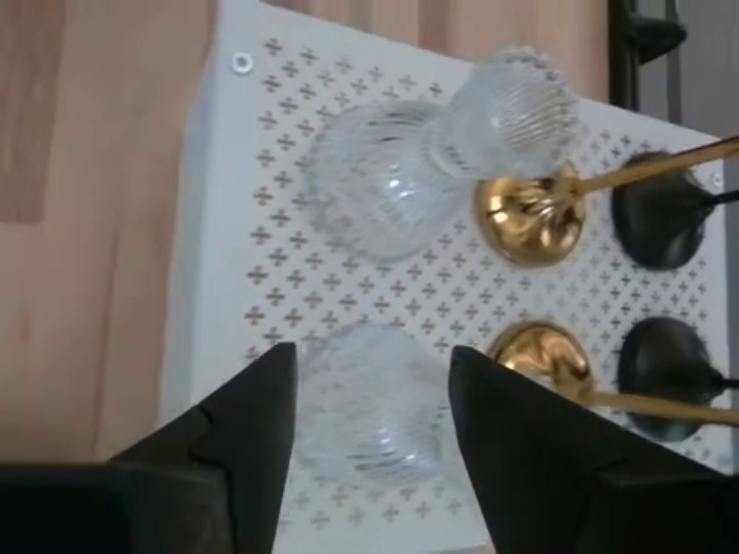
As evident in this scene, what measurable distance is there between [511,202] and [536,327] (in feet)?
0.204

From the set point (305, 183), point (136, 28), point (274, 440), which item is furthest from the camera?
point (136, 28)

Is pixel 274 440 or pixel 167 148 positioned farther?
pixel 167 148

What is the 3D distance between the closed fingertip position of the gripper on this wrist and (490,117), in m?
0.080

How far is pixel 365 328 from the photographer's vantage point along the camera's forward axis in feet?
0.684

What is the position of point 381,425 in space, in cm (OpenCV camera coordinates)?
(0.4, 6.2, 20.8)

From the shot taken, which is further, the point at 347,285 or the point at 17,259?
the point at 17,259

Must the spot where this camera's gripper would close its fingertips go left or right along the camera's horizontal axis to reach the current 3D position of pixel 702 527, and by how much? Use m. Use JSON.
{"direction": "right", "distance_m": 0.027}

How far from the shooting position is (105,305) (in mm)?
302

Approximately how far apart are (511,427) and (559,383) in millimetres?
187

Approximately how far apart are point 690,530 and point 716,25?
263.6 cm

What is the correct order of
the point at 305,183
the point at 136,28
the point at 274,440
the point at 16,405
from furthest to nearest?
the point at 136,28 > the point at 16,405 > the point at 305,183 > the point at 274,440

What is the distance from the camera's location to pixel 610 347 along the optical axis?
279 millimetres

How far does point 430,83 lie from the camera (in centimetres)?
23.2

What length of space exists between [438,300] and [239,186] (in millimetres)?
101

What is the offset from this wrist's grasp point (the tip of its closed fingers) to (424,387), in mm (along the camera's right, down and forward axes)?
(22, 29, 109)

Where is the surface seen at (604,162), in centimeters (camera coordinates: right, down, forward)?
(13.0, -6.4, 28.7)

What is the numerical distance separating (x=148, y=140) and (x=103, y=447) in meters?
0.200

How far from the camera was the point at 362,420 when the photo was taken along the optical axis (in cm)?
20.4

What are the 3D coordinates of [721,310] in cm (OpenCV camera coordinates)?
(21.6, 2.0, 32.2)

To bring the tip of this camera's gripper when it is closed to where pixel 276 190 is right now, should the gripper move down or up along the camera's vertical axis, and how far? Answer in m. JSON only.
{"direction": "up", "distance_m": 0.054}

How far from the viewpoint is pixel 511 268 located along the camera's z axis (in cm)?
25.2

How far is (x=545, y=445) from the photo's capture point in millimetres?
67

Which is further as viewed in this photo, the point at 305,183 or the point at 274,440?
the point at 305,183

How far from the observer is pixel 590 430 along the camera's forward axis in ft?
0.224

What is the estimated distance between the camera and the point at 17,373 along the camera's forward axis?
0.277m

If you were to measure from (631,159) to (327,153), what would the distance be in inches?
7.63
